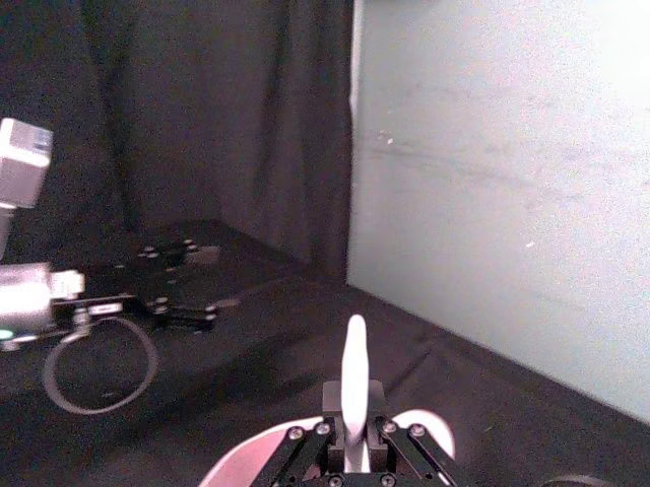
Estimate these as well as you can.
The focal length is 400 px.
So how far away from us is the spoon at (354,380) in this picture in centimeters? No need to be exact.
14 centimetres
Find the depth of pixel (511,270). Measure in centimeters. No need to be exact.
76 centimetres
What distance is pixel (452,159) from the camera at in centimeters? No need to be exact.
79 centimetres
What is the depth separation between pixel (72,459) and pixel (367,97), the farther of the two in centimeters? No need to be exact.
55 centimetres
